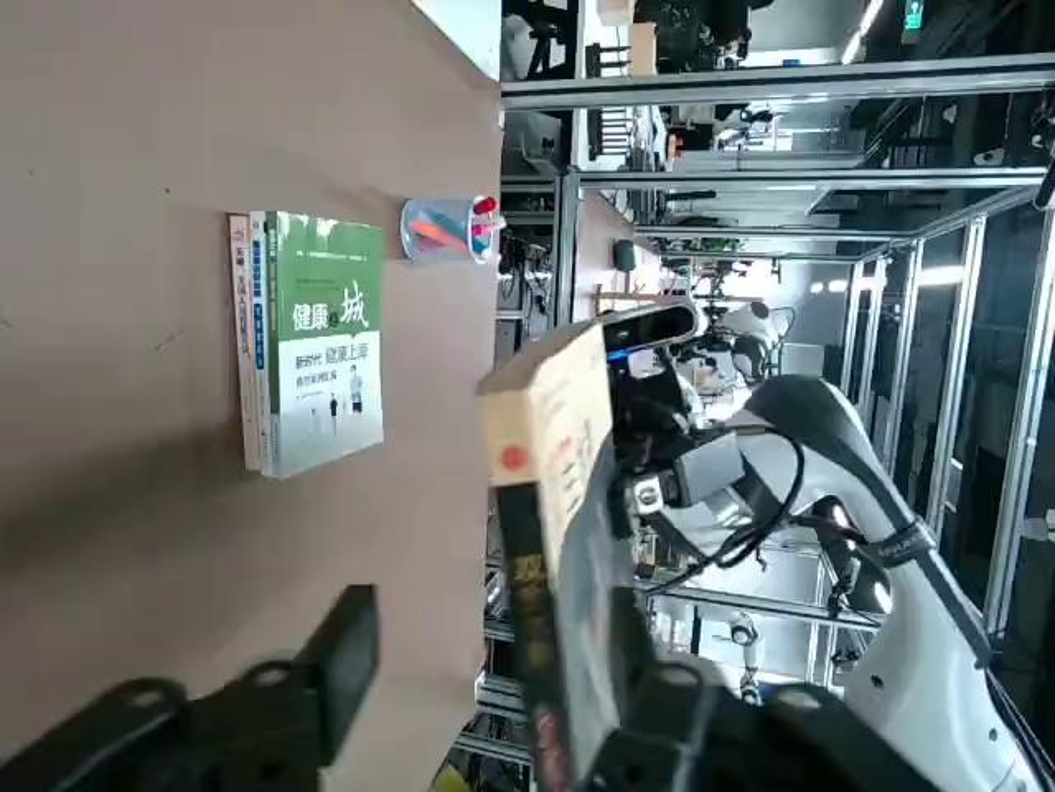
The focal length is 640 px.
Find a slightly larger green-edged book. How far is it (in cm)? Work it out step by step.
Location: (323, 263)
Opposite edges: (323, 218), (323, 462)
Apparent span = 462 − 218 = 244 px
Actual span ≈ 23.6 cm
Depth = focal length × actual span / apparent span = 640 × 23.6 / 244 = 61.9 cm
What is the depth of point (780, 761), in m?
0.094
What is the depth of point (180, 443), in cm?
51.5
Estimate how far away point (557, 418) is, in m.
0.211
